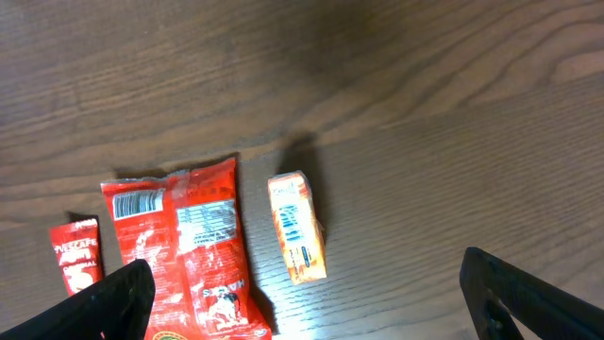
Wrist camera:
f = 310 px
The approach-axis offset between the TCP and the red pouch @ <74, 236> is 13.8 centimetres.
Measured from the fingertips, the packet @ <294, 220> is 11.3 centimetres away.
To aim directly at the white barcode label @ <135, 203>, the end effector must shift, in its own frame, down.
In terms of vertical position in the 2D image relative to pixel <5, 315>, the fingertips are further up.
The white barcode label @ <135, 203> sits 18.9 centimetres from the gripper's fingertips.
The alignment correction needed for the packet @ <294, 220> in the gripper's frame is 0.4 centimetres left and 4.7 centimetres down.
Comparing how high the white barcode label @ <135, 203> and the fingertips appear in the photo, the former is higher.
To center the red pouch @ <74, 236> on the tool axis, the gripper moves 19.3 centimetres left and 8.9 centimetres down.
